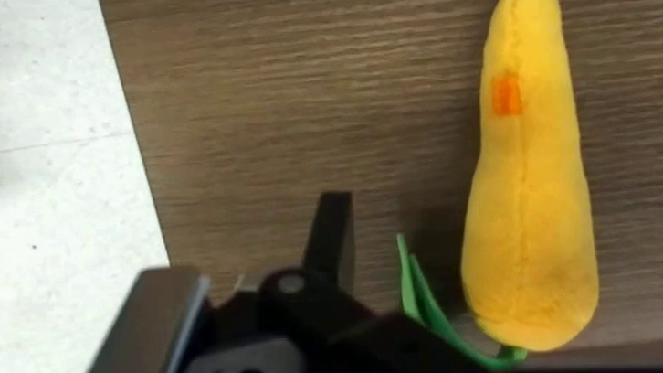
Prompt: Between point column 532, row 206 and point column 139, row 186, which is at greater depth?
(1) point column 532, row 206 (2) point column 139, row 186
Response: 2

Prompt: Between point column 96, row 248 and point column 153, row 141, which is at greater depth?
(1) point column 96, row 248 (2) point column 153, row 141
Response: 1

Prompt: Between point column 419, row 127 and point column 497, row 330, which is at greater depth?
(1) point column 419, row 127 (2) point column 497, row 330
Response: 1

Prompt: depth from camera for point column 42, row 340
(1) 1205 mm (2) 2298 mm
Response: 1

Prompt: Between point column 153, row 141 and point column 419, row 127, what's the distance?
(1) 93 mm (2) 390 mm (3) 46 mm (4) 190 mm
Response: 1

